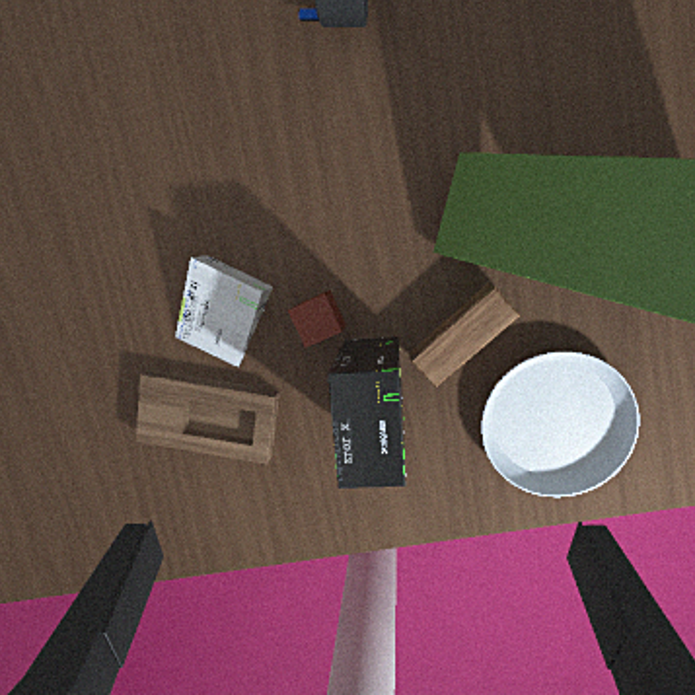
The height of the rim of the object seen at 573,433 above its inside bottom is 1.8 cm.
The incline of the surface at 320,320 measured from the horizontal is 0°.
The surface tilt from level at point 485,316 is 0°.
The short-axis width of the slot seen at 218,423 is 2.9 cm.
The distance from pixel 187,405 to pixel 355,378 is 18.1 cm.
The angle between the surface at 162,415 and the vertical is 90°.
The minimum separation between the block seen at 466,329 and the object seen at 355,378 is 0.7 cm.
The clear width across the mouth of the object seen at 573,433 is 11.5 cm.
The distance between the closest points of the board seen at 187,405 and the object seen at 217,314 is 1.4 cm.
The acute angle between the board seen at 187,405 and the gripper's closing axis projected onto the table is 9°.
